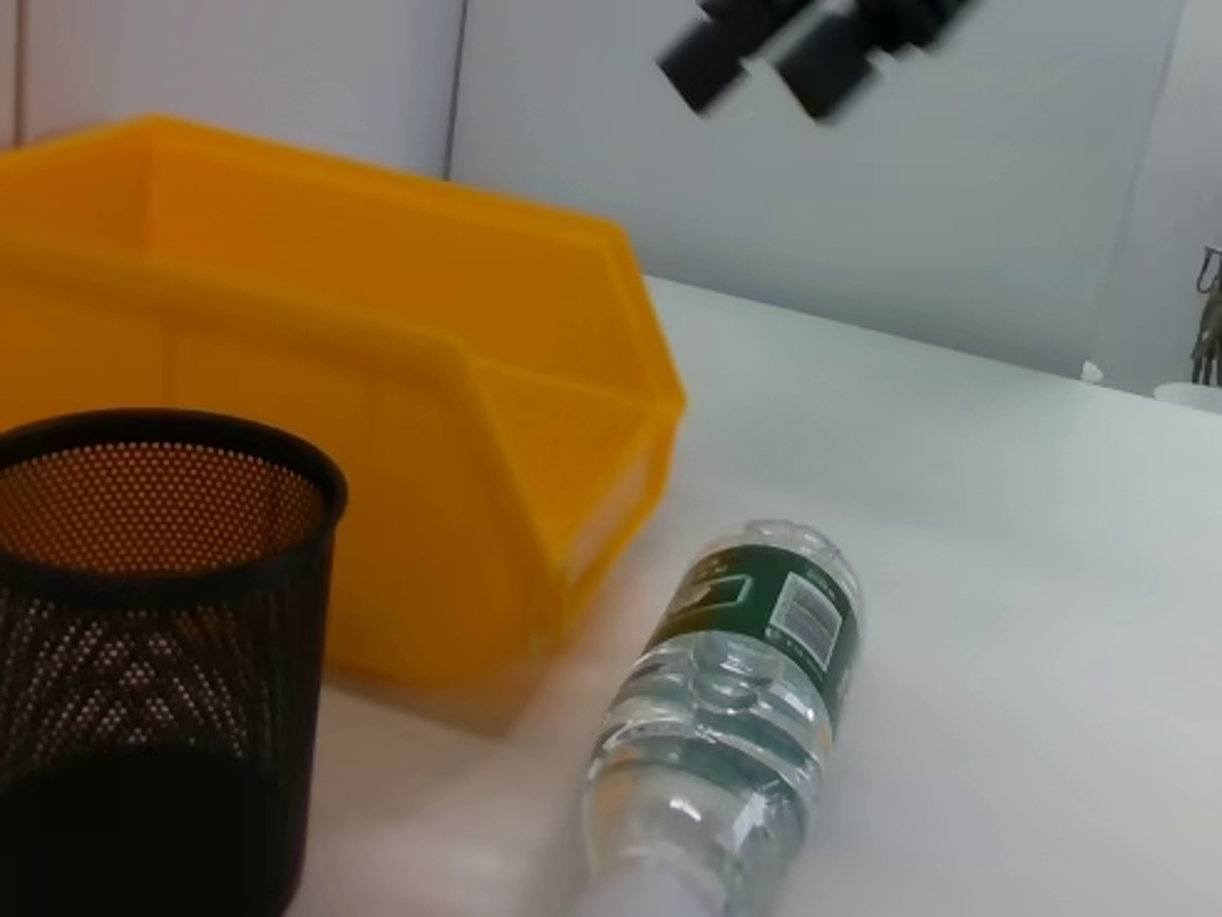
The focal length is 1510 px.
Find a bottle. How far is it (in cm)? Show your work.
Pixel: (714, 744)
Endpoints: (617, 697), (825, 763)
Size in the image = sqrt((825 - 617)**2 + (763 - 697)**2) = 218 px
Actual size ~ 5.6 cm
Depth = focal length * actual size / size in the image = 1510 * 5.6 / 218 = 38.8 cm
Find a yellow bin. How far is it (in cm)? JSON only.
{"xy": [532, 433], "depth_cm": 54.6}
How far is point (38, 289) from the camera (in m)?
0.428
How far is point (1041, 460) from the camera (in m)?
0.715
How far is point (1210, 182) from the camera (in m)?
2.715
